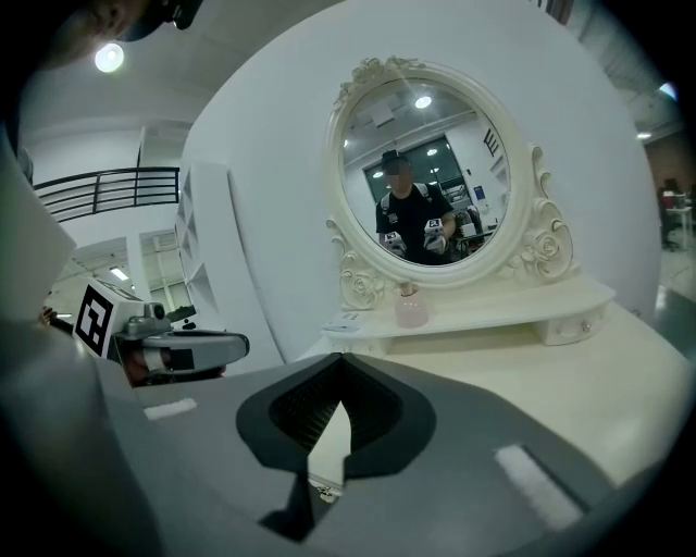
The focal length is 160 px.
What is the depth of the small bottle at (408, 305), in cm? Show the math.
Real size ≈ 6.6 cm
Endpoints: (395, 305), (424, 305)
Size in pixels = 424 − 395 = 29 px
Distance = focal length × real size ÷ size in pixels = 160 × 6.6 ÷ 29 = 36.4 cm
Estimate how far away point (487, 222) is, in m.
0.320
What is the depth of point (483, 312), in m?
0.289
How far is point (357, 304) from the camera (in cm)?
52.1
